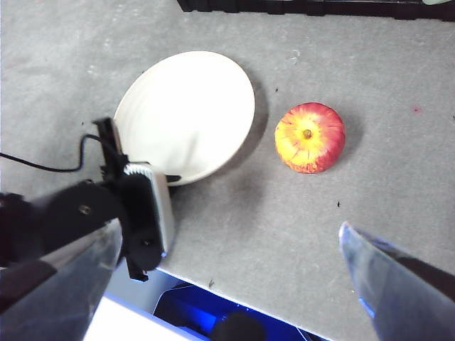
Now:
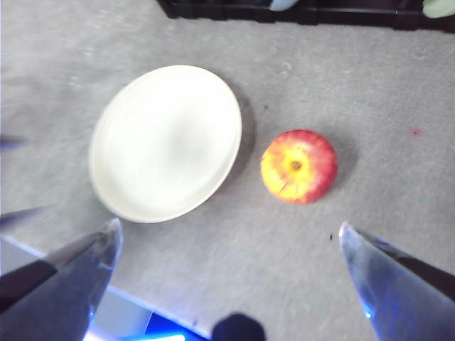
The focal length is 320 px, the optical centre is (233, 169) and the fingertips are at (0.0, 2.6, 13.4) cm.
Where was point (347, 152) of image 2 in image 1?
[353, 128]
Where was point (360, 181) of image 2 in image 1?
[366, 153]
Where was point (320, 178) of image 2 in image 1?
[330, 144]
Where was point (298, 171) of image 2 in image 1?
[310, 139]
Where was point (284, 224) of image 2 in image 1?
[294, 193]
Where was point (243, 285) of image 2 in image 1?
[256, 248]
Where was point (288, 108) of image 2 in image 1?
[297, 90]
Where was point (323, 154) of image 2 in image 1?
[333, 123]
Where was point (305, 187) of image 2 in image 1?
[316, 152]
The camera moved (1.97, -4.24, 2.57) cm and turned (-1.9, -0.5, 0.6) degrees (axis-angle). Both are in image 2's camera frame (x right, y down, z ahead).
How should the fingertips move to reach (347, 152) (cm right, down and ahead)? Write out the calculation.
Match in image 1: (353, 128)
Lens distortion: small
Corrected for the turn = (353, 128) rotated by (1.9, 0.5, -0.6) degrees = (356, 116)
Shift in y = 116 − 152 = -36 px
Pixels from centre = 116 − 169 = -53 px
Depth = (focal length × move down − pixels from centre × move ahead) / shift = (320 × (-4.24) − (-53) × 2.57) / (-36) = (-1356.8 − (-136.21)) / (-36) = -1220.59 / (-36) = 33.9 cm
Right of the camera = (x − centre x) × depth / focal length = (347 − 233) × 33.9 / 320 = 12.1 cm
Down from the camera = (y − centre y) × depth / focal length = (152 − 169) × 33.9 / 320 = -1.8 cm
Offset = (right, down, depth) − fingertips = (12.1, -1.8, 33.9) − (0.0, 2.6, 13.4) = (12.1, -4.4, 20.5) cm
Would the fingertips close on that exact spot? no
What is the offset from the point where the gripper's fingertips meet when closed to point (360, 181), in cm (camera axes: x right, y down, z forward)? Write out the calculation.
Match in image 1: (366, 153)
Lens distortion: small
Corrected for the turn = (366, 153) rotated by (1.9, 0.5, -0.6) degrees = (369, 141)
Shift in y = 141 − 181 = -40 px
Pixels from centre = 141 − 169 = -28 px
Depth = (focal length × move down − pixels from centre × move ahead) / shift = (320 × (-4.24) − (-28) × 2.57) / (-40) = (-1356.8 − (-71.96)) / (-40) = -1284.84 / (-40) = 32.1 cm
Right of the camera = (x − centre x) × depth / focal length = (360 − 233) × 32.1 / 320 = 12.7 cm
Down from the camera = (y − centre y) × depth / focal length = (181 − 169) × 32.1 / 320 = 1.2 cm
Offset = (right, down, depth) − fingertips = (12.7, 1.2, 32.1) − (0.0, 2.6, 13.4) = (12.7, -1.4, 18.7) cm
Would the fingertips close on that exact spot? no
